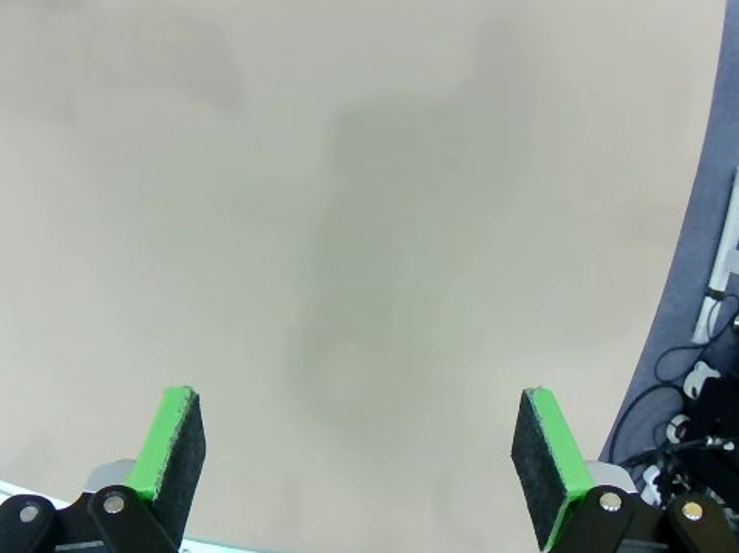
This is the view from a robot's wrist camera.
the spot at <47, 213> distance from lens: 11 inches.
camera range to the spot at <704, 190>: 51 inches.
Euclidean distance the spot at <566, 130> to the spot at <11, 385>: 15 inches.
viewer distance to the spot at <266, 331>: 13 inches.
